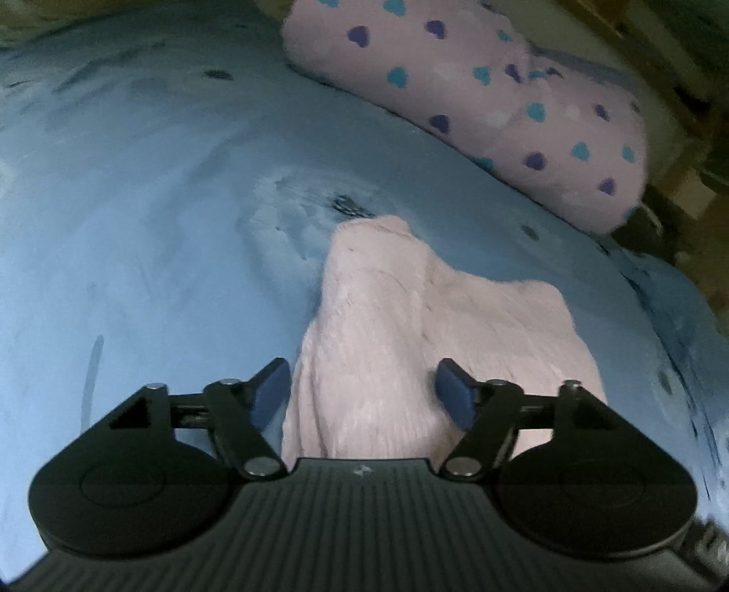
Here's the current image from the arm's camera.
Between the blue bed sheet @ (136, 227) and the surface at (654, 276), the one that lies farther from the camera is the surface at (654, 276).
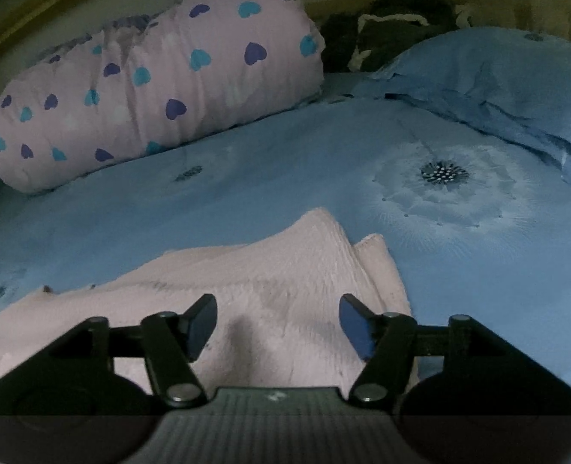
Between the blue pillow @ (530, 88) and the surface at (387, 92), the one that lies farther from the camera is the surface at (387, 92).
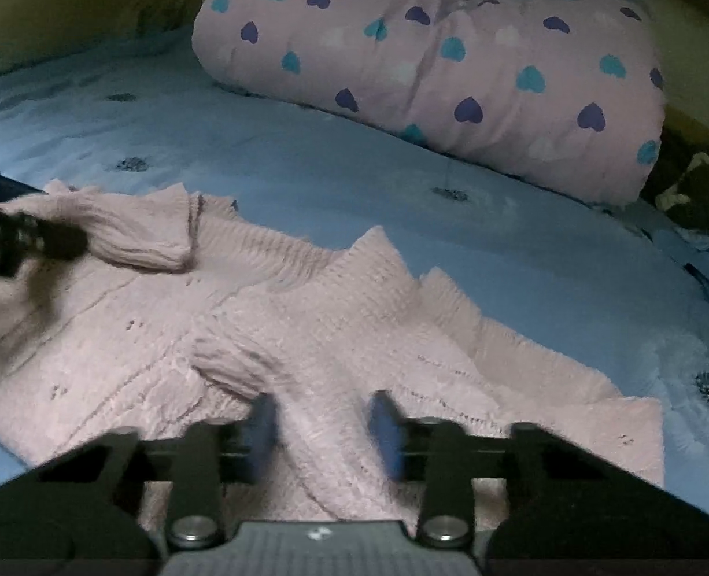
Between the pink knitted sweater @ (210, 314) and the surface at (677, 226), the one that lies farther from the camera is the surface at (677, 226).
